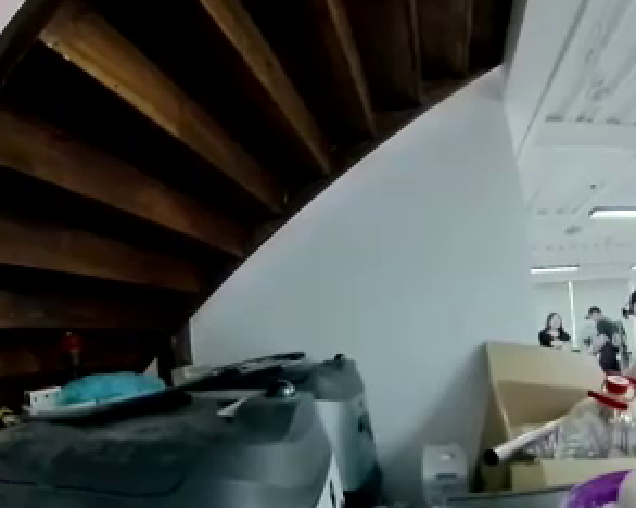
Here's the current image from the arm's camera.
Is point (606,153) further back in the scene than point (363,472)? yes
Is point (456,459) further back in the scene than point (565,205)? no
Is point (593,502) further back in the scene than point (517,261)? no
